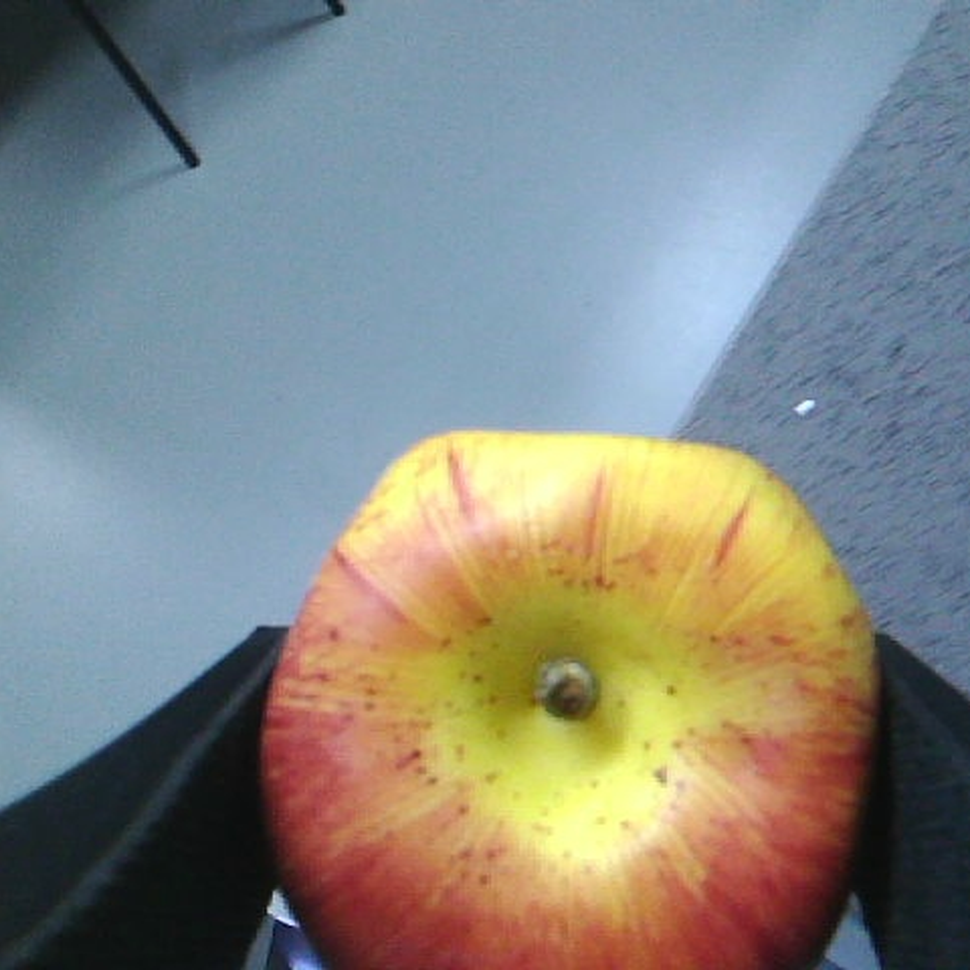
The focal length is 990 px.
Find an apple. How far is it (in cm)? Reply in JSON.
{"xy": [568, 726], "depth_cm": 9.9}
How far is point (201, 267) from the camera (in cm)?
141.6
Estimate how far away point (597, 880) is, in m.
0.09
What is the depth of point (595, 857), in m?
0.09
